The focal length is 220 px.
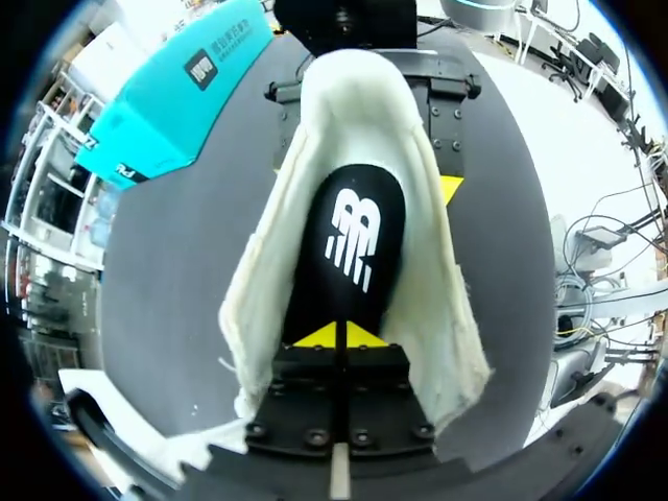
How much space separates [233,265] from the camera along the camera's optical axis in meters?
0.183

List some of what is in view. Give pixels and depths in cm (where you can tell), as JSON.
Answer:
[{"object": "shoe", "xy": [444, 303]}, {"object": "black insole", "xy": [350, 235], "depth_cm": 12.9}]

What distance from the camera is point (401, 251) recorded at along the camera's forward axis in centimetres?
13.0

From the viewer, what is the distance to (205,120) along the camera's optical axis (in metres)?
0.231

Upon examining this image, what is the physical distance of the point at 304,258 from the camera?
131 mm

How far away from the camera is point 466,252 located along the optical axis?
14.9 cm

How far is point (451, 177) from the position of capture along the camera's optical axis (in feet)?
0.362

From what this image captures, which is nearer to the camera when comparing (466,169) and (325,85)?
(325,85)

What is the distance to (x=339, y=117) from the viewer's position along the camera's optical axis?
0.298ft

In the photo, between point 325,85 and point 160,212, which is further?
point 160,212

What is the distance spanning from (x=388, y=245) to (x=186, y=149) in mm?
270

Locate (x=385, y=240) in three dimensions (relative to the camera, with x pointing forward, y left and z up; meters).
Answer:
(0.128, -0.028, 0.003)

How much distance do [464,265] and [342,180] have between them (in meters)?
0.110

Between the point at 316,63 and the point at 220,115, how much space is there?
0.283 meters

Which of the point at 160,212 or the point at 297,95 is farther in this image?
the point at 160,212

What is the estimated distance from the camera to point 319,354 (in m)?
0.080

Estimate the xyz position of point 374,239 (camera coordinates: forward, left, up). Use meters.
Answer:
(0.128, -0.021, 0.004)

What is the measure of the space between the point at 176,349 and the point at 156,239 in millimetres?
145
